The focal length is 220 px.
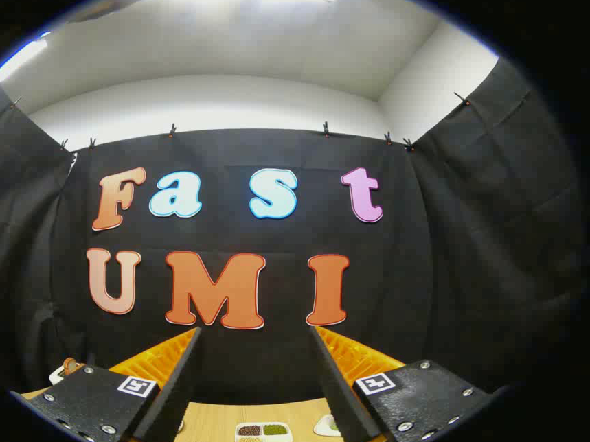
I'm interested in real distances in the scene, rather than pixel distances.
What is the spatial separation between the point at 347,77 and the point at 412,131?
98.8 cm

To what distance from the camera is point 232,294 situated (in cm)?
69.6

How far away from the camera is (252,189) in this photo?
32.72 inches

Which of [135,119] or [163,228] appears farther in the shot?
[135,119]

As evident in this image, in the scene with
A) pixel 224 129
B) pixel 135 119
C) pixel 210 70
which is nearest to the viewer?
pixel 224 129

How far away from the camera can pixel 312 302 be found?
2.396ft

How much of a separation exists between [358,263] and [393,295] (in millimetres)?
210

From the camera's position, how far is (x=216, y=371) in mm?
589

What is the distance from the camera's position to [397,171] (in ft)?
3.222

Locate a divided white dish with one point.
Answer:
(263,436)

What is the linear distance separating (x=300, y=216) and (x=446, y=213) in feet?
2.455

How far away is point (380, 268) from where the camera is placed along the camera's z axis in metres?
0.813

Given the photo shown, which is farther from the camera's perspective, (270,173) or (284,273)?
(270,173)

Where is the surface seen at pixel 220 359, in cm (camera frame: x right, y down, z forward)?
(-23.8, 55.2, 61.1)

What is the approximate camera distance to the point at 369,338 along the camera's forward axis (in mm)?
721

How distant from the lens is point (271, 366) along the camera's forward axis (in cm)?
63.1

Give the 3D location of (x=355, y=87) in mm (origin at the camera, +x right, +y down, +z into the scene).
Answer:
(777, -1774, 2116)

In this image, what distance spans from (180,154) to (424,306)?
49.93 inches

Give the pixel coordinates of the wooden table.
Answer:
(213, 433)
